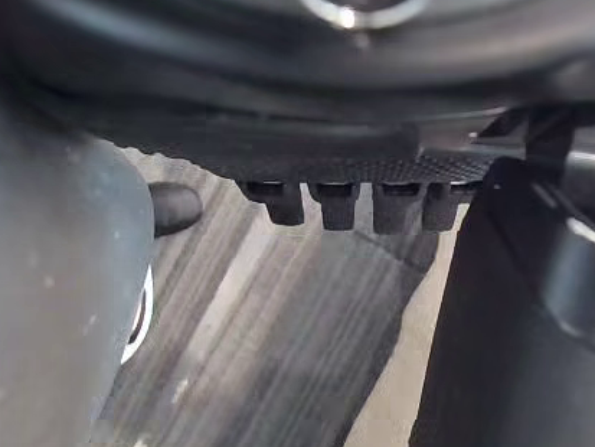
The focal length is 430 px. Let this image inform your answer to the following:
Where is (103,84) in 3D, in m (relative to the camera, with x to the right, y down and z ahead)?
(-0.024, -0.017, 0.060)

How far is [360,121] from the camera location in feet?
0.187

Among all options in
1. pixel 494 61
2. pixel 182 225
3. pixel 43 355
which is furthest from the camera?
pixel 182 225

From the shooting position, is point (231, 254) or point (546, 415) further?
point (231, 254)

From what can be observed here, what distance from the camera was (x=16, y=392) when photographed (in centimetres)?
9.6

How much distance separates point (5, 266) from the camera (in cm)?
9.3

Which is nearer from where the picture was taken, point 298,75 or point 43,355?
point 298,75

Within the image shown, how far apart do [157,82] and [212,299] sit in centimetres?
58.2

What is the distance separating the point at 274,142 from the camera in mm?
68

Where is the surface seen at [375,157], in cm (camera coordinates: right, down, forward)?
(1.3, -1.1, 7.0)

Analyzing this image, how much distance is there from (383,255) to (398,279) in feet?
0.137

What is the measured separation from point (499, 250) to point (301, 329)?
609 mm

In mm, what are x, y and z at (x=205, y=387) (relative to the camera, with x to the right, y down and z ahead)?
(-130, 234, 623)

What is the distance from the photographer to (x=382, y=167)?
0.251ft

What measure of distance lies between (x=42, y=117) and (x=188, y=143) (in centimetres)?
4.7

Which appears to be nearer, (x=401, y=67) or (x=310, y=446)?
(x=401, y=67)

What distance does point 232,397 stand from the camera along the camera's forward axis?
635 millimetres

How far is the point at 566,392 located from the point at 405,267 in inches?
20.16

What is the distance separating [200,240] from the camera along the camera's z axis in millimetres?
608

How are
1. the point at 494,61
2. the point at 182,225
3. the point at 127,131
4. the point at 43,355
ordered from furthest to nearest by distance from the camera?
the point at 182,225
the point at 43,355
the point at 127,131
the point at 494,61

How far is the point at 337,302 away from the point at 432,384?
22.03 inches

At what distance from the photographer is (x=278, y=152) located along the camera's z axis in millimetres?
73

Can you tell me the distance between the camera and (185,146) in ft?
0.254
